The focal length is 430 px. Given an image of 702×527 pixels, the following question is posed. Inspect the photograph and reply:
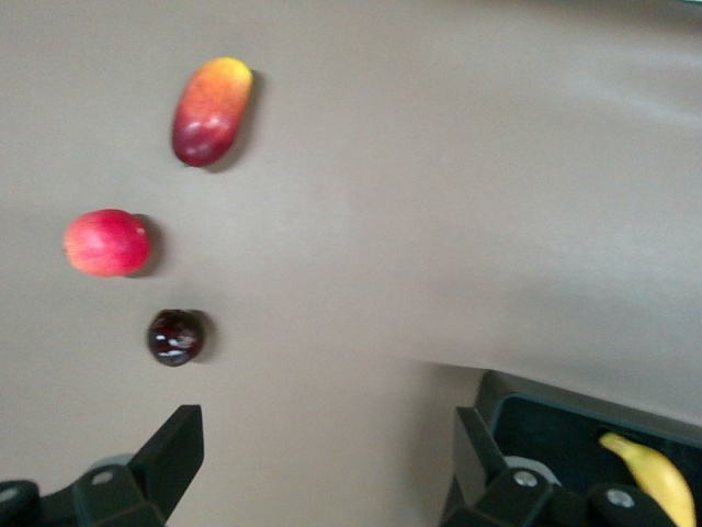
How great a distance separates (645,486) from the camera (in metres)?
0.426

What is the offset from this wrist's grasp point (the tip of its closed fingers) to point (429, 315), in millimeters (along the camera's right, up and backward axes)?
(93, 10, -303)

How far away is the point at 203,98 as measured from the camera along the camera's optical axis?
0.429 meters

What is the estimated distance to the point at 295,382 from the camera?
1.601ft

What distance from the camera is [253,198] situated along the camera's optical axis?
1.581ft

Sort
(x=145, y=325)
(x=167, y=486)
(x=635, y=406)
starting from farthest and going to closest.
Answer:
(x=145, y=325) > (x=635, y=406) > (x=167, y=486)

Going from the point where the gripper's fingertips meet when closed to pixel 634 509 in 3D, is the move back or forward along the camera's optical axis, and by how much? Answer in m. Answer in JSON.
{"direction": "back", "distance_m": 0.073}

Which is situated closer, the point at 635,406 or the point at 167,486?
the point at 167,486

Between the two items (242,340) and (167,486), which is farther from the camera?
(242,340)

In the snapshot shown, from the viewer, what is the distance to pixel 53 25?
49.7cm

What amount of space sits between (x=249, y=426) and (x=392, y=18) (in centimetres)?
48.6

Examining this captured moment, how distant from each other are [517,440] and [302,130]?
41.6 cm

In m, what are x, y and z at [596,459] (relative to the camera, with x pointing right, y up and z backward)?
(0.261, -0.206, -0.455)

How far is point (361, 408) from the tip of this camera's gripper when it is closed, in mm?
332

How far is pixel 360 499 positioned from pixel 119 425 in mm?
306

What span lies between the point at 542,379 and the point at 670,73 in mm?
341

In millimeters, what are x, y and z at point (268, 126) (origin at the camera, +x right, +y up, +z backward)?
(-97, 159, -476)

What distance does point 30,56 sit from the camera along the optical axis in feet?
1.649

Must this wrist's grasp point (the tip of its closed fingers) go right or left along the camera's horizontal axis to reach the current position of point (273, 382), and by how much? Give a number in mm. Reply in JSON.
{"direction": "left", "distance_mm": 83}

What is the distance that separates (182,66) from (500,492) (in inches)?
20.90

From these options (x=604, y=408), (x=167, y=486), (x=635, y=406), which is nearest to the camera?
(x=167, y=486)

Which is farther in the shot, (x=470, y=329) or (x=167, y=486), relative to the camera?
(x=470, y=329)

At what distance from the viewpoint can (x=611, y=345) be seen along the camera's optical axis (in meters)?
0.448

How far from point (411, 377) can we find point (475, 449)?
14.18 inches

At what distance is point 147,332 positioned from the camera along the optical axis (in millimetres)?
461

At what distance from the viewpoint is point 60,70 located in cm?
49.9

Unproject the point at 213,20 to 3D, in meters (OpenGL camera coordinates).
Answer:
(-0.160, 0.280, -0.477)
